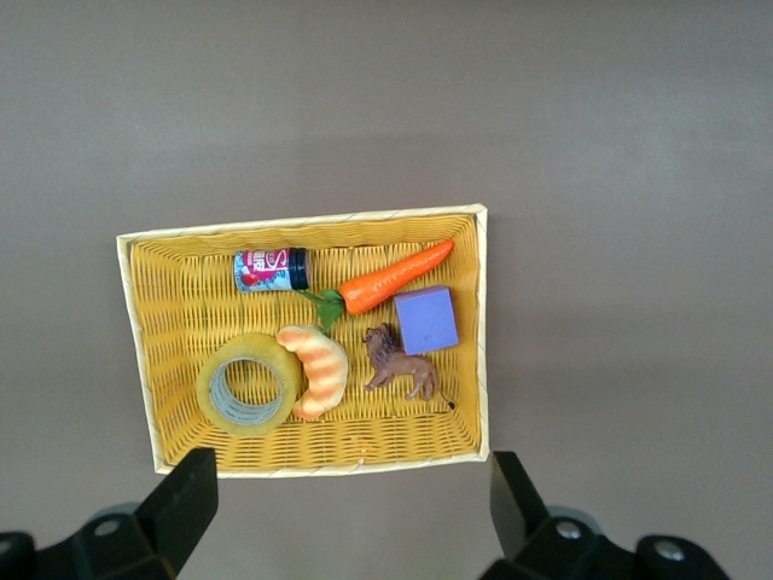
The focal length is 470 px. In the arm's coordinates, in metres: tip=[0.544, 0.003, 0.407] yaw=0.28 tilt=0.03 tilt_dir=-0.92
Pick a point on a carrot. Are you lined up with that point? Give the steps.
Carrot: pixel (366, 290)
Spot straight below the gripper: (372, 297)
Error right in the image ~ -0.007 m
Error up in the image ~ 0.008 m
Image right, in the arm's axes = (cos(yaw), sin(yaw)) = (cos(0.28), sin(0.28)) = (0.961, 0.276)
Image up, in the arm's axes = (-sin(yaw), cos(yaw)) = (-0.276, 0.961)
Move = error right * image right + error up * image up = -0.007 * (0.961, 0.276) + 0.008 * (-0.276, 0.961) = (-0.009, 0.006) m
Target = tip + move = (0.544, 0.003) + (-0.009, 0.006) = (0.535, 0.009) m
Distance to move = sqrt((-0.009)**2 + 0.006**2) = 0.011 m
Lined up (within 0.02 m)? 0.011 < 0.02, so yes
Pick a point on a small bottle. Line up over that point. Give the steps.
Small bottle: pixel (280, 268)
Spot straight below the gripper: (372, 297)
Error right in the image ~ -0.099 m
Error up in the image ~ 0.036 m
Image right, in the arm's axes = (cos(yaw), sin(yaw)) = (cos(0.28), sin(0.28)) = (0.961, 0.276)
Image up, in the arm's axes = (-sin(yaw), cos(yaw)) = (-0.276, 0.961)
Move = error right * image right + error up * image up = -0.099 * (0.961, 0.276) + 0.036 * (-0.276, 0.961) = (-0.105, 0.007) m
Target = tip + move = (0.544, 0.003) + (-0.105, 0.007) = (0.439, 0.010) m
Distance to move = sqrt((-0.105)**2 + 0.007**2) = 0.105 m
Lined up to begin with (within 0.02 m)? 0.105 >= 0.02, so no
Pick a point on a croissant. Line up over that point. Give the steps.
Croissant: pixel (323, 357)
Spot straight below the gripper: (372, 297)
Error right in the image ~ -0.058 m
Error up in the image ~ -0.068 m
Image right, in the arm's axes = (cos(yaw), sin(yaw)) = (cos(0.28), sin(0.28)) = (0.961, 0.276)
Image up, in the arm's axes = (-sin(yaw), cos(yaw)) = (-0.276, 0.961)
Move = error right * image right + error up * image up = -0.058 * (0.961, 0.276) + (-0.068) * (-0.276, 0.961) = (-0.037, -0.081) m
Target = tip + move = (0.544, 0.003) + (-0.037, -0.081) = (0.507, -0.078) m
Distance to move = sqrt((-0.037)**2 + (-0.081)**2) = 0.089 m
Lined up to begin with (within 0.02 m)? 0.089 >= 0.02, so no
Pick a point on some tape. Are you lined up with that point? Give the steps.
Tape: pixel (243, 419)
Spot straight below the gripper: (372, 297)
Error right in the image ~ -0.154 m
Error up in the image ~ -0.141 m
Image right, in the arm's axes = (cos(yaw), sin(yaw)) = (cos(0.28), sin(0.28)) = (0.961, 0.276)
Image up, in the arm's axes = (-sin(yaw), cos(yaw)) = (-0.276, 0.961)
Move = error right * image right + error up * image up = -0.154 * (0.961, 0.276) + (-0.141) * (-0.276, 0.961) = (-0.109, -0.178) m
Target = tip + move = (0.544, 0.003) + (-0.109, -0.178) = (0.435, -0.175) m
Distance to move = sqrt((-0.109)**2 + (-0.178)**2) = 0.209 m
Lined up (within 0.02 m)? 0.209 >= 0.02, so no
